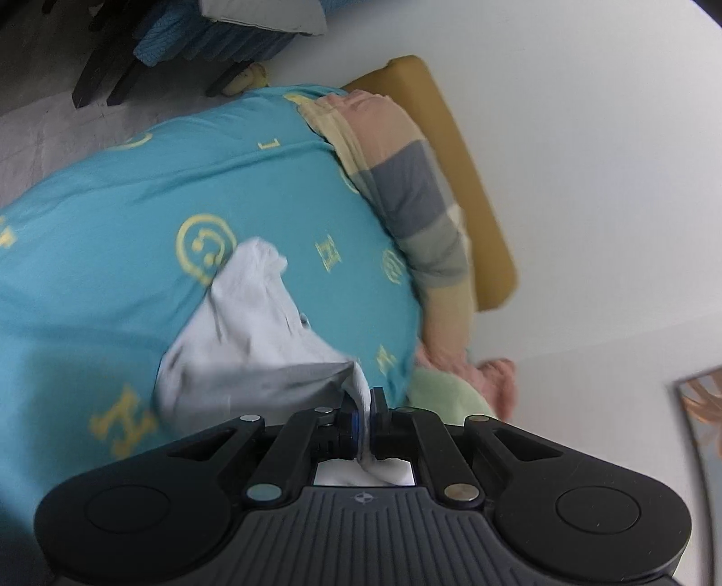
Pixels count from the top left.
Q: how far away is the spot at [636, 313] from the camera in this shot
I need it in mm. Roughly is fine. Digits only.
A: 1001
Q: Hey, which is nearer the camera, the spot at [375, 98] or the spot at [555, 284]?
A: spot at [375, 98]
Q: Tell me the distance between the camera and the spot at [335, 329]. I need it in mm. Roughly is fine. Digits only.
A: 457
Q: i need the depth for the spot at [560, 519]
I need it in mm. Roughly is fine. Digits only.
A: 47
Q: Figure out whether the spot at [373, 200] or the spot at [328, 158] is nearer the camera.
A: spot at [328, 158]
